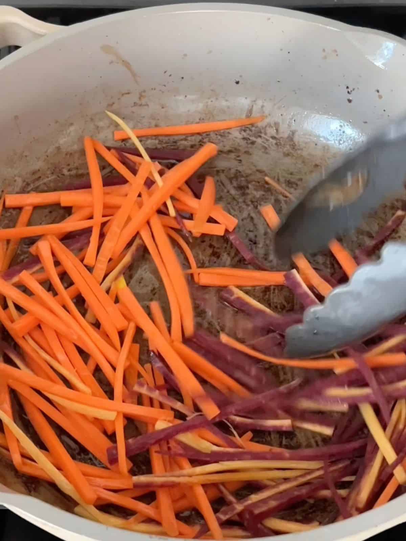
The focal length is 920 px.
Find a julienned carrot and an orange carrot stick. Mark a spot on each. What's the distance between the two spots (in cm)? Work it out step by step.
Julienned carrot: at (161, 468), depth ≈ 40.5 cm
Orange carrot stick: at (84, 398), depth ≈ 40.9 cm
Gap across the image ≈ 4.6 cm
Depth gap = 40.9 - 40.5 = 0.4 cm
Total distance = sqrt(gap across the image^2 + depth gap^2) = sqrt(4.6^2 + 0.4^2) = 4.6 cm
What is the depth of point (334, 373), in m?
0.43
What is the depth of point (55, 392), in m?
0.41
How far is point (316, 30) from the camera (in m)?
0.46
